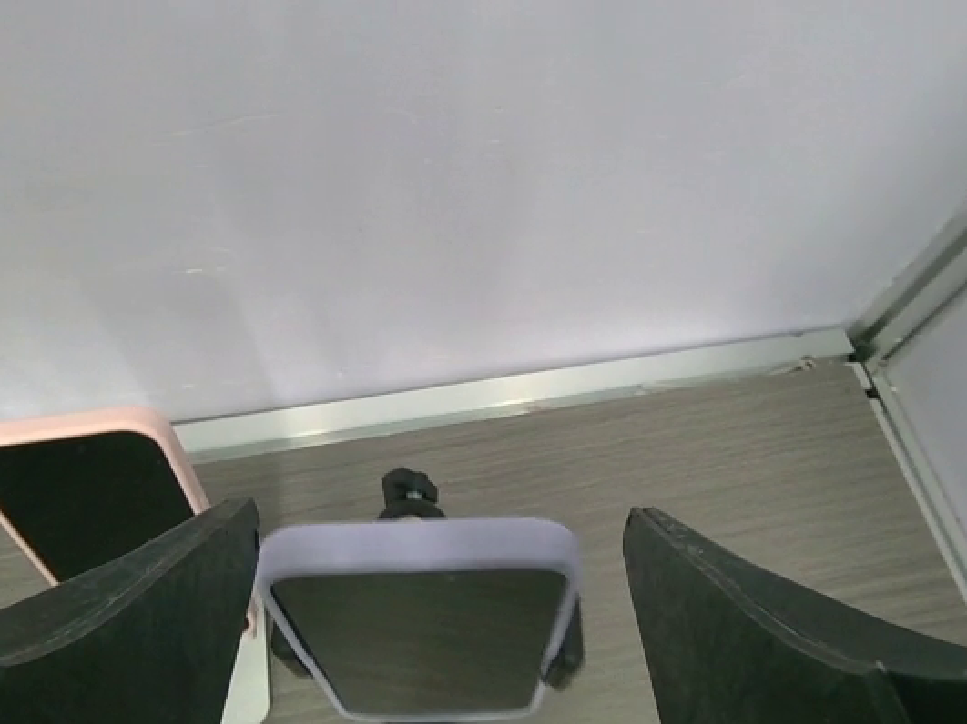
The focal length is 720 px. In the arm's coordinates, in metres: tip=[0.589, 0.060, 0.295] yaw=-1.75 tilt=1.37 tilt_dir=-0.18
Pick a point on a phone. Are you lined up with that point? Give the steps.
Phone: pixel (81, 486)
Going straight down, the gripper lands at: (438, 556)
Gap right in the image: about -0.133 m
Gap up in the image: about 0.051 m
Image right, in the arm's axes = (cos(yaw), sin(yaw)) = (cos(-1.75), sin(-1.75)) = (-0.178, -0.984)
Image up, in the arm's axes = (-sin(yaw), cos(yaw)) = (0.984, -0.178)
Move = gap right * image right + gap up * image up = -0.133 * (-0.178, -0.984) + 0.051 * (0.984, -0.178) = (0.074, 0.122) m
New position = tip + move = (0.589, 0.060) + (0.074, 0.122) = (0.663, 0.182) m
Length of the move = sqrt(0.074^2 + 0.122^2) = 0.143 m
Lined up (within 0.02 m)? 0.143 >= 0.02, so no
